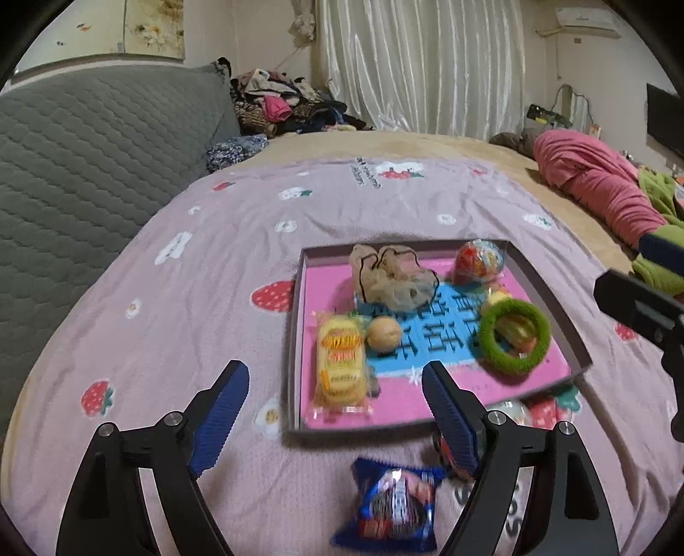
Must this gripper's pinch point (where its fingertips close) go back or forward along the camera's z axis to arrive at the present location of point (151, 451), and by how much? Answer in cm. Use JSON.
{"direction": "back", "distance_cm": 7.6}

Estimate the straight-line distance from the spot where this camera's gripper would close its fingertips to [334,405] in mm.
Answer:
89

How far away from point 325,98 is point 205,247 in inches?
85.33

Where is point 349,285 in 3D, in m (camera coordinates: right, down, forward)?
(0.015, -0.009, 0.324)

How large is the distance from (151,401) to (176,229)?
37.7cm

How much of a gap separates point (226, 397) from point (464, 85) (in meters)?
2.973

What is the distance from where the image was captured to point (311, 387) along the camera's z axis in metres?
0.224

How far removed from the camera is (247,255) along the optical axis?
37.8cm

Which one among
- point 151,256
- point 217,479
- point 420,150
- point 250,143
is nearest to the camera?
point 217,479

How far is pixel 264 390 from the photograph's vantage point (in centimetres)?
22.5

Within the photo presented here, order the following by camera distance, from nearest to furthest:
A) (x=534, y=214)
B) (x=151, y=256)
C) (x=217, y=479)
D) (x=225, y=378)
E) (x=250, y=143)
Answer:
(x=225, y=378) → (x=217, y=479) → (x=151, y=256) → (x=534, y=214) → (x=250, y=143)

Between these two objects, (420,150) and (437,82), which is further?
(437,82)

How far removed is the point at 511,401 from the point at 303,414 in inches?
6.73

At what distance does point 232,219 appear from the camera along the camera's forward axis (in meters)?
0.467

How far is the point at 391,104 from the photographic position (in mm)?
1889

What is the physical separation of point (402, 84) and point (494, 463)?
2.628m

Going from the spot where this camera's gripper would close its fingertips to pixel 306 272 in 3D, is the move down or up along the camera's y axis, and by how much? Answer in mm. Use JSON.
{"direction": "up", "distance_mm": 62}

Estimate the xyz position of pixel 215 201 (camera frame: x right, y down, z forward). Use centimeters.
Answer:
(-28.5, -21.4, 54.4)

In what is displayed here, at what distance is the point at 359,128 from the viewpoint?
1768 millimetres

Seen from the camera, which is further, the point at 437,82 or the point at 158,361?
the point at 437,82

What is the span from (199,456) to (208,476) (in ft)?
0.492

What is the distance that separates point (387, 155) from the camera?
0.812m

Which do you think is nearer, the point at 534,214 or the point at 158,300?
the point at 158,300

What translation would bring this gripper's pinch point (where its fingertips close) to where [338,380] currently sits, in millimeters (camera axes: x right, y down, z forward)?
(1, 35, 72)

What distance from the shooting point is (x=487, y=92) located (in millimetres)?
1805

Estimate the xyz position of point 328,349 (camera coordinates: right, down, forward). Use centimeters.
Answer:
(-0.8, 4.9, 22.6)

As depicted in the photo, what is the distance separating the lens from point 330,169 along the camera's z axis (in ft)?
2.177
